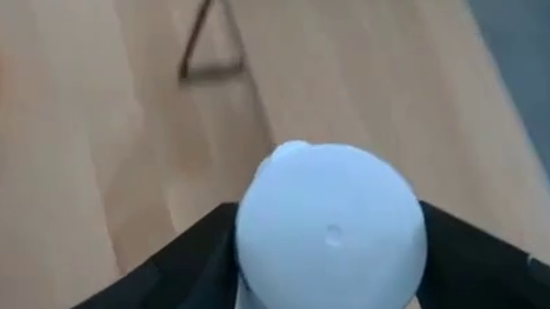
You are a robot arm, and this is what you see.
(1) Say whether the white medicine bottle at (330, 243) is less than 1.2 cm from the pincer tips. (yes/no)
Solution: No
